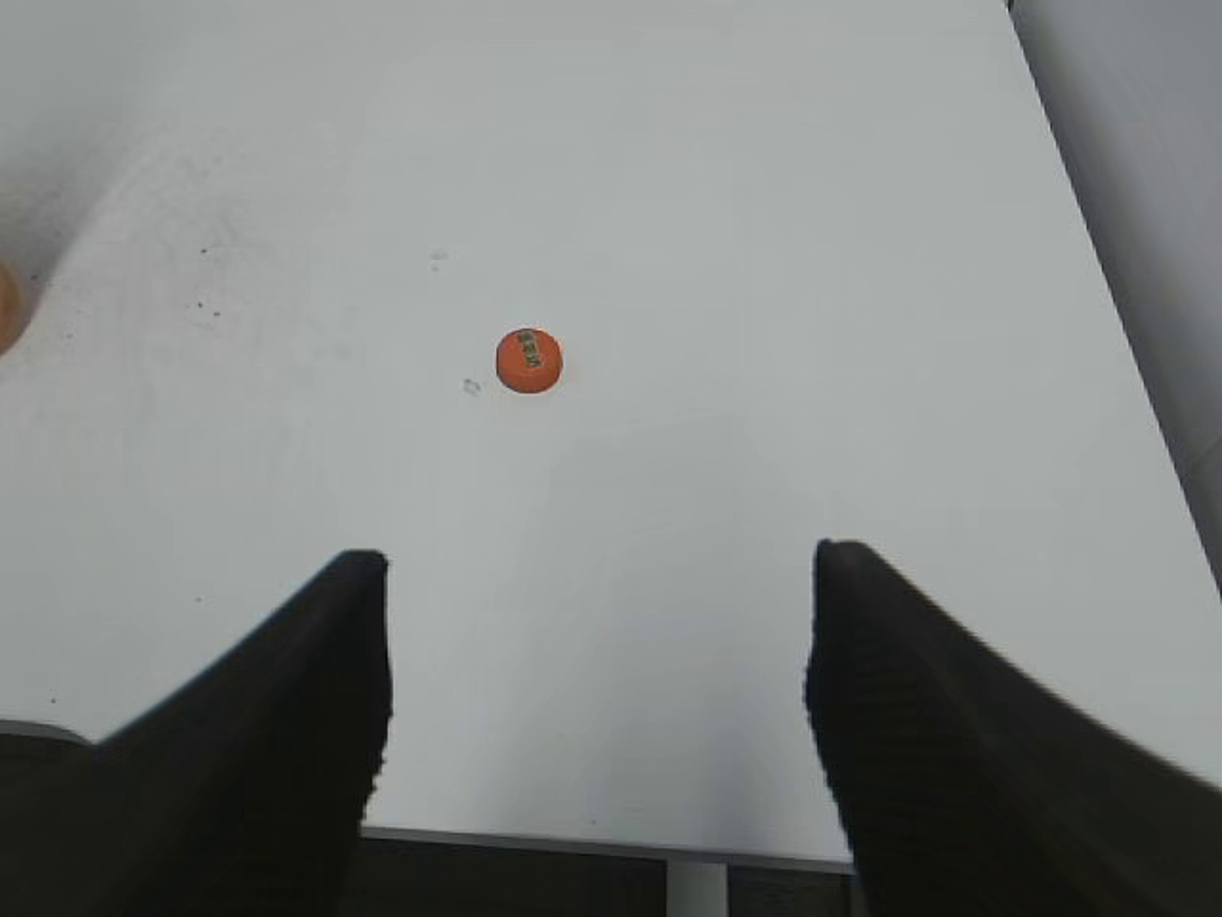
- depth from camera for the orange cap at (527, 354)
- About 41.3 cm.
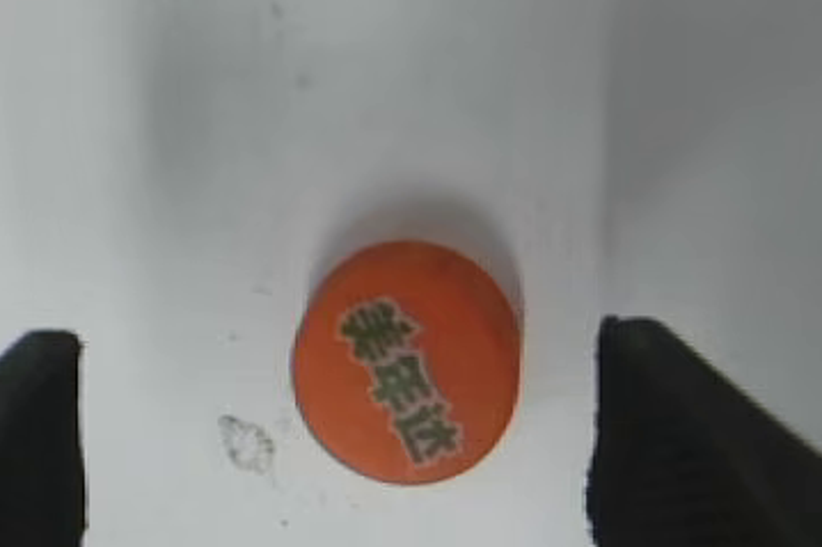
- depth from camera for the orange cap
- About 13.6 cm.
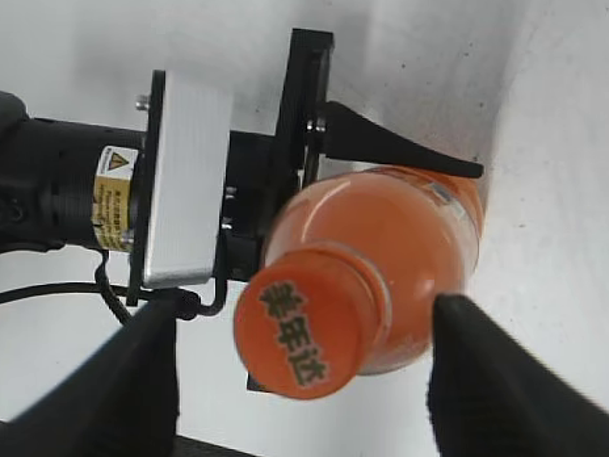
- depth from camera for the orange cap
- About 13.2 cm.
